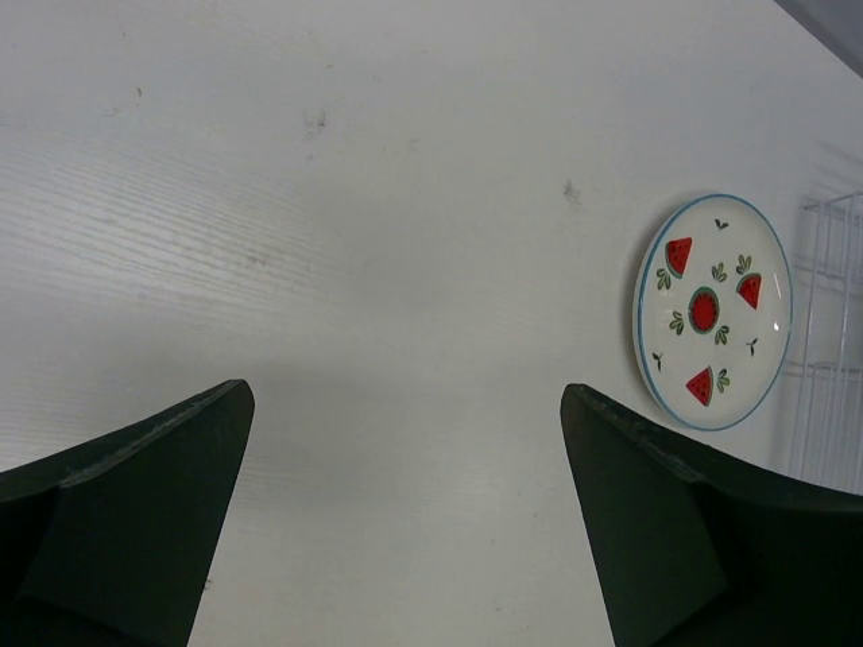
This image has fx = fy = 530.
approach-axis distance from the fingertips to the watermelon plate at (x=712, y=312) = 0.228 m
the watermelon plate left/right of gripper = right
